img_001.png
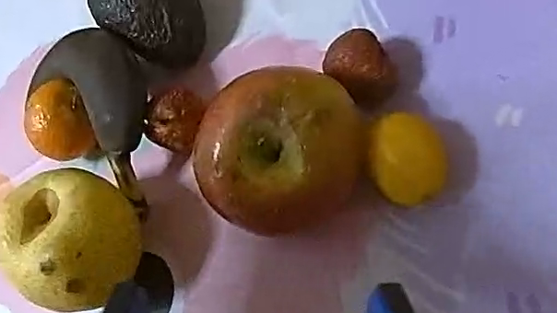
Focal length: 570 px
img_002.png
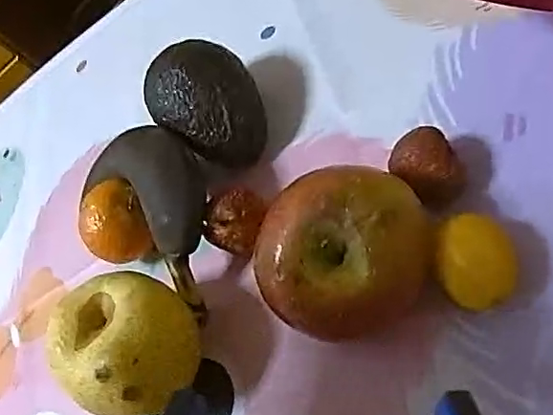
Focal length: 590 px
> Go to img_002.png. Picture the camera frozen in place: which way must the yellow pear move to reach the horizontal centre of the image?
right
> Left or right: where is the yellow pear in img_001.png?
left
